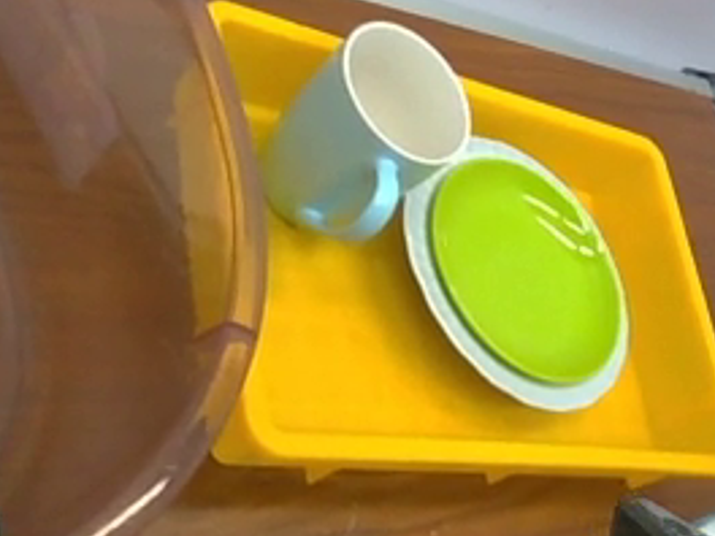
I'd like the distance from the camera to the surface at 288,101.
Approx. 616 mm.
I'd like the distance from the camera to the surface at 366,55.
Approx. 552 mm.
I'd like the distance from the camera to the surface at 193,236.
Approx. 389 mm.
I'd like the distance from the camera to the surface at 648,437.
Approx. 710 mm.
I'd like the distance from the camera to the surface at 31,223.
Approx. 507 mm.
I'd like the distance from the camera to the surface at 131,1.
Approx. 418 mm.
